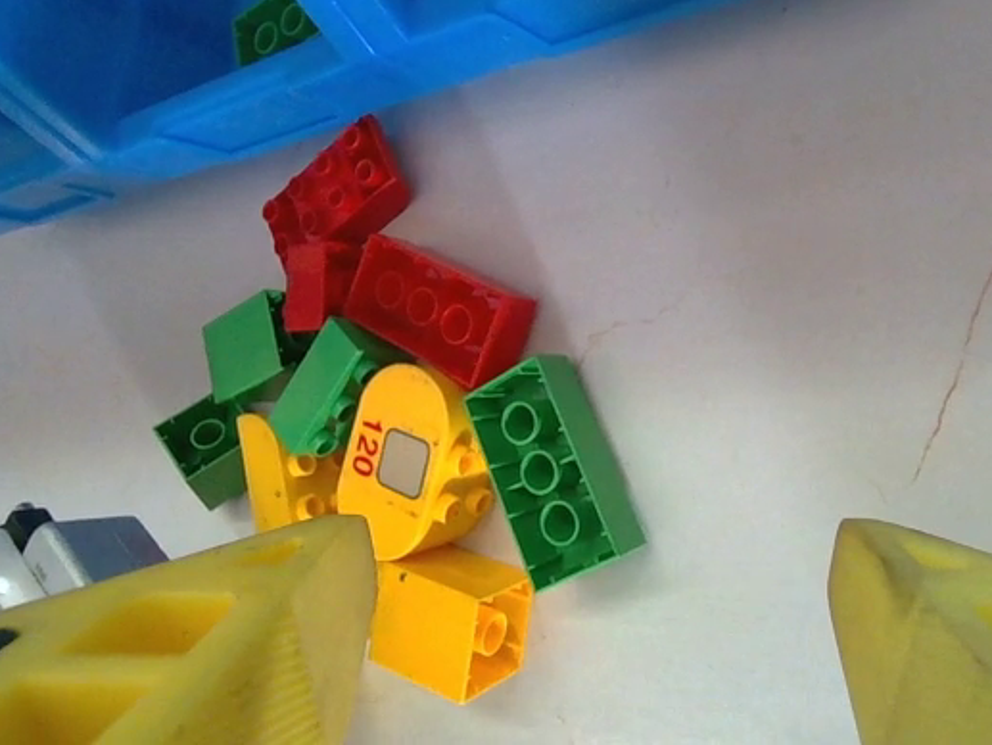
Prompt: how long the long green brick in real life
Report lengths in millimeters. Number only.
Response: 63

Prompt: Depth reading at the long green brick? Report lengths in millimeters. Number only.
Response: 224

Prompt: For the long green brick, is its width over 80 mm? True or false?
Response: false

